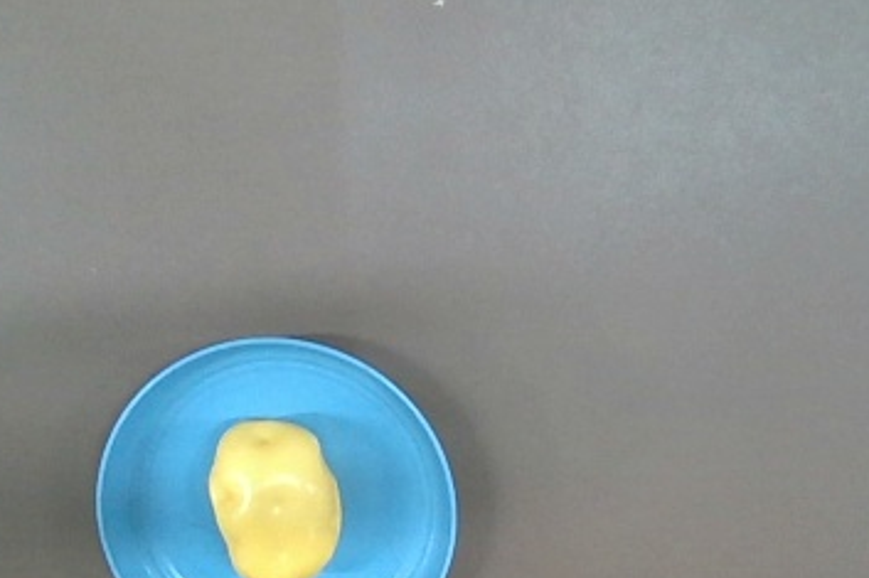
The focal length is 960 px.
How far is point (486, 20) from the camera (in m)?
0.485
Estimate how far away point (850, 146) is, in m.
0.496
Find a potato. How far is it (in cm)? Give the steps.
Pixel: (279, 505)
Endpoints: (218, 522), (335, 483)
Size in pixels = √((335 − 218)² + (522 − 483)²) = 123 px
True size ≈ 6.3 cm
Depth = focal length × true size ÷ size in pixels = 960 × 6.3 ÷ 123 = 49.2 cm
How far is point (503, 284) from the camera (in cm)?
51.4
